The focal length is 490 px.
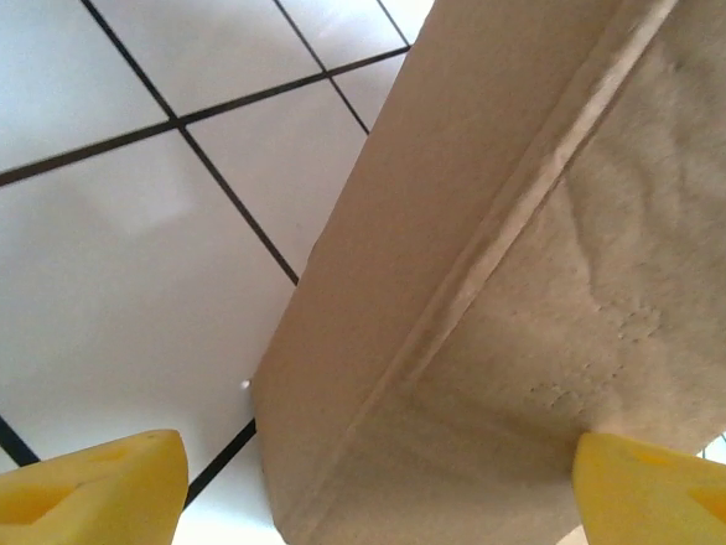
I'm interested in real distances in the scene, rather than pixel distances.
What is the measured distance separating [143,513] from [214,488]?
68mm

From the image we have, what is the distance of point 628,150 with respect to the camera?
6.4 cm

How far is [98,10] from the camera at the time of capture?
0.581 ft

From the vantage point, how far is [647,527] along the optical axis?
0.228ft

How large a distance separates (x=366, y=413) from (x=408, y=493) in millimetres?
26

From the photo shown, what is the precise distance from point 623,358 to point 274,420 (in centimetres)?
9.5

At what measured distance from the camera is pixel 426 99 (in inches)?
3.83

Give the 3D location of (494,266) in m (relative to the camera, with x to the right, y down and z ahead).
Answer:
(0.020, -0.001, 0.074)

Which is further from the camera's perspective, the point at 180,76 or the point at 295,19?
the point at 295,19

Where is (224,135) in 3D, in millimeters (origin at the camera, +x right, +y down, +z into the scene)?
(-54, -54, 194)

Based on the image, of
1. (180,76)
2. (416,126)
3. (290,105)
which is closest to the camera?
(416,126)

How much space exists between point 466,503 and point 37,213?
136 mm

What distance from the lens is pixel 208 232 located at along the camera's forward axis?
0.17m

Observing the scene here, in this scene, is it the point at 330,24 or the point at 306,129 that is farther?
the point at 330,24

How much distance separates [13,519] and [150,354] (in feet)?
0.24

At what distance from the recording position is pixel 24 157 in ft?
0.47

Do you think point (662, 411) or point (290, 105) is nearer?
point (662, 411)

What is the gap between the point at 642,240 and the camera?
0.07 metres

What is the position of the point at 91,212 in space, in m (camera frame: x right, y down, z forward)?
(-0.082, -0.018, 0.148)

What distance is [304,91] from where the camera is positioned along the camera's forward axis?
236 millimetres

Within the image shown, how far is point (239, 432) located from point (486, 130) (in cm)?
11.9

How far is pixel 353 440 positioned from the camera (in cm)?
9.8

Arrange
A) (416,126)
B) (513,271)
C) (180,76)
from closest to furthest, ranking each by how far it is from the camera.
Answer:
(513,271)
(416,126)
(180,76)
